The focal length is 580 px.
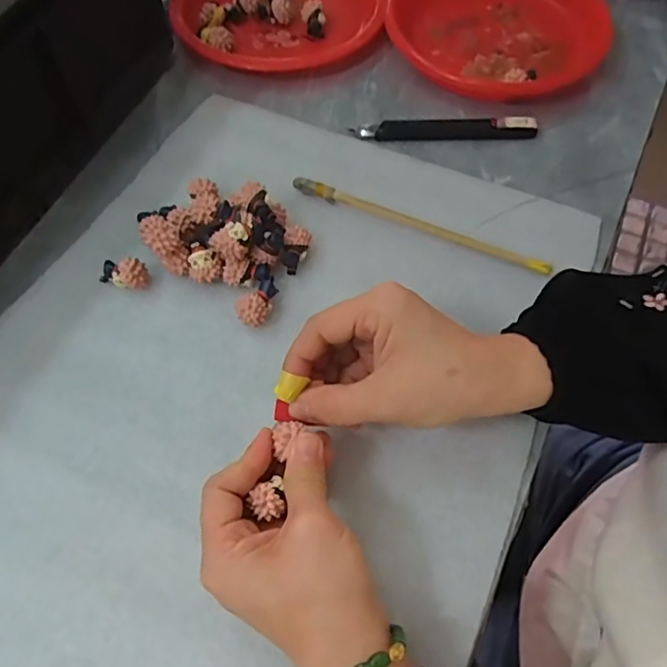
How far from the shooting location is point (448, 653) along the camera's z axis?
27.6 centimetres

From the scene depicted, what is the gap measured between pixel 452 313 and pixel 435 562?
0.492 ft

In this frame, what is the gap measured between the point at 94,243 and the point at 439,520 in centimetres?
28.0

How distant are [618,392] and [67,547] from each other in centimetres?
28.9

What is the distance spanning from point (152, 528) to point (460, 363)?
18.2 centimetres

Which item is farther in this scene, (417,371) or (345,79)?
(345,79)

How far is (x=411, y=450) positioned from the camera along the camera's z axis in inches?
12.79

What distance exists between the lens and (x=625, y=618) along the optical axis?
0.27 m

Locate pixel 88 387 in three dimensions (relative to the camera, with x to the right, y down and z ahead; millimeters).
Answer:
(-145, 32, 342)

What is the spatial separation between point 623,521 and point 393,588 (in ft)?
0.46

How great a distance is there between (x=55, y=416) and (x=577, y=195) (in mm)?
373

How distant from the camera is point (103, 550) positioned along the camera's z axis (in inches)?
11.77

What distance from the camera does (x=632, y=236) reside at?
111.1 centimetres

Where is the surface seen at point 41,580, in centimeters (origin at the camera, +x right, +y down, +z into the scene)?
(-14.7, 12.5, 29.1)

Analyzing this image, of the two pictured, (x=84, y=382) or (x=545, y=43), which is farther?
(x=545, y=43)

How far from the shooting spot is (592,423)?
0.972 feet

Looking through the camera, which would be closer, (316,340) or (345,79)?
(316,340)

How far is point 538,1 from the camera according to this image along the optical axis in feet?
1.68

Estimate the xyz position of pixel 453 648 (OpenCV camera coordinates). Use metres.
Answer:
(0.058, 0.152, 0.278)

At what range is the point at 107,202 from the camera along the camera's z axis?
414mm

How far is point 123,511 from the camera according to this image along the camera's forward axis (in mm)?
308

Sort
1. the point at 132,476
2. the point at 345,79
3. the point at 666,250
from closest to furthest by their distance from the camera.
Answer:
the point at 132,476 → the point at 345,79 → the point at 666,250

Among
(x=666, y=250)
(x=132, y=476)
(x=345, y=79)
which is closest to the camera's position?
(x=132, y=476)
